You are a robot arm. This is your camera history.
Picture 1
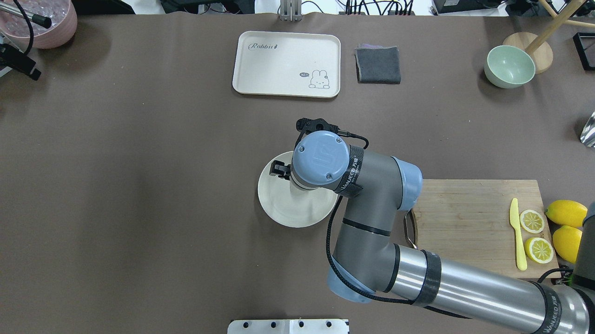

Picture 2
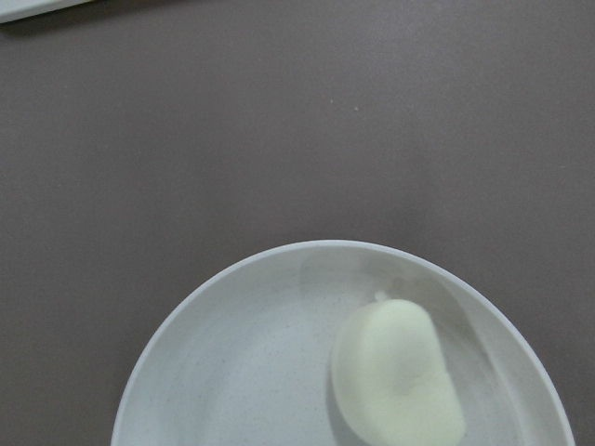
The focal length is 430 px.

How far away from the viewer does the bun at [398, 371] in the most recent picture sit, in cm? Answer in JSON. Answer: {"result_cm": 20.3}
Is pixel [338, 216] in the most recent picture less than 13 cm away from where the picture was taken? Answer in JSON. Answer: {"result": false}
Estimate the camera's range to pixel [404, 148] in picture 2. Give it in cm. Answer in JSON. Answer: {"result_cm": 23.2}
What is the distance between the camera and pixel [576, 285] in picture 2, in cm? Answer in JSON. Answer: {"result_cm": 20.9}
